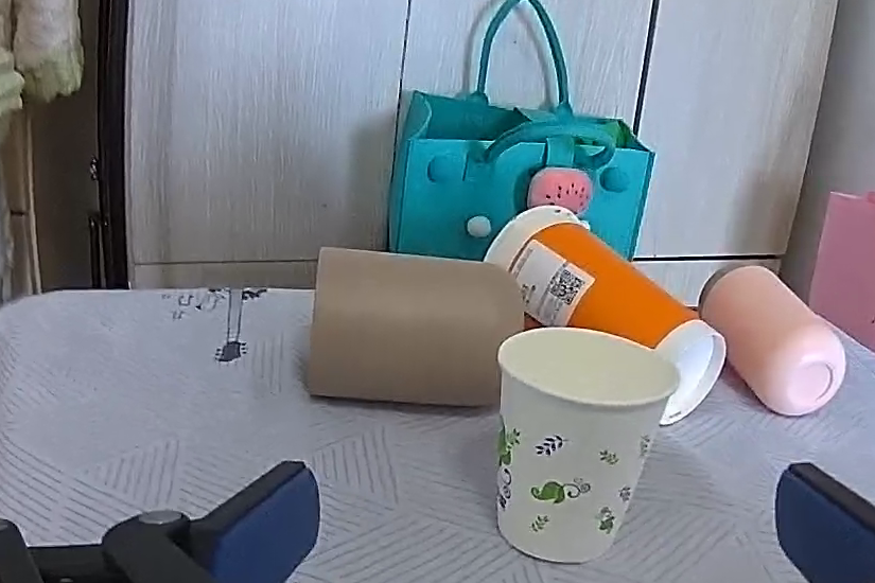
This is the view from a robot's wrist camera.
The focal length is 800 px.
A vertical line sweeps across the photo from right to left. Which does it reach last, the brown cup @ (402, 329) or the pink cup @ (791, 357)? the brown cup
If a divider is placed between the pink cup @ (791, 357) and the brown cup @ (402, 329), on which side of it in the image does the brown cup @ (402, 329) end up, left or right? left
